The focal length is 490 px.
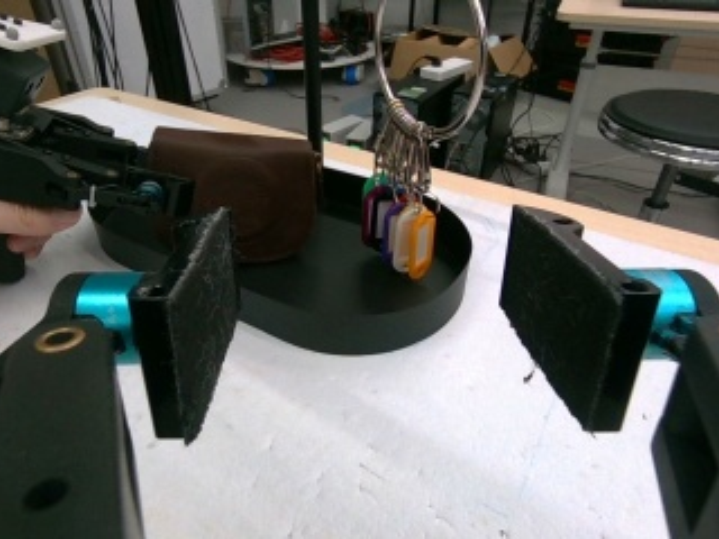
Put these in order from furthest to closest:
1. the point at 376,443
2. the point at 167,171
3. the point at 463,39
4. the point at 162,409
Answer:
the point at 463,39 → the point at 167,171 → the point at 376,443 → the point at 162,409

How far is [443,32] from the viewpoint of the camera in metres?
2.61

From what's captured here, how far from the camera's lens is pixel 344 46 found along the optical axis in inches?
112.06

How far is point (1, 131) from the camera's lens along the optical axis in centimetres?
25.2

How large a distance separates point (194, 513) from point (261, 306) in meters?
0.11

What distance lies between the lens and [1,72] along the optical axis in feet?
0.79

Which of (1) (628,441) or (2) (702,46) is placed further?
(2) (702,46)

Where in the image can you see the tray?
[351,308]

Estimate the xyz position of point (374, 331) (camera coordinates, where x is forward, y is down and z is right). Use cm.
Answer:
(26.2, 3.3, 0.7)

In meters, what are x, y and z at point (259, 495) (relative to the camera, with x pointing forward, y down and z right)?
(0.207, 0.097, -0.043)

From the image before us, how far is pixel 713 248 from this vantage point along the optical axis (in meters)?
0.38

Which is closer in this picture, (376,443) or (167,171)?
(376,443)

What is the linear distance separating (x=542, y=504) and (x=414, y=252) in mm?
149

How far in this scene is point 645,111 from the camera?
0.96 metres

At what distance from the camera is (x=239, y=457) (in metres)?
0.22

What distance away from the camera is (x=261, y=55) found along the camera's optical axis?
9.097 feet

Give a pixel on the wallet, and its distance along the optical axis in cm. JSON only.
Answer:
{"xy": [239, 192], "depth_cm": 30.1}

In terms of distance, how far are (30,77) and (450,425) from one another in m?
0.28

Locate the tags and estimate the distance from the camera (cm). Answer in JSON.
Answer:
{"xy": [403, 236], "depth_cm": 29.7}

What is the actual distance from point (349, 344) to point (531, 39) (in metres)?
2.87
